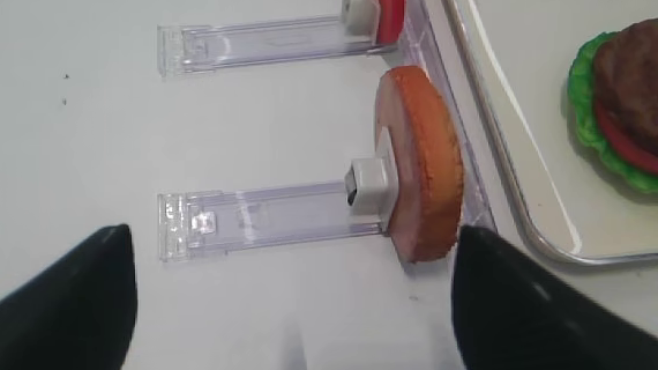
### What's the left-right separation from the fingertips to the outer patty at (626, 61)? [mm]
Something like 189mm right.

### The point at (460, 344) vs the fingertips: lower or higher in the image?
In the image, the point at (460, 344) appears lower than the fingertips.

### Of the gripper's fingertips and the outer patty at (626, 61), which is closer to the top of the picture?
The outer patty at (626, 61) is closer to the top edge than the gripper's fingertips.

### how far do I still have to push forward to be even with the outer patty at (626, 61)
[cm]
Close to 20.4cm.

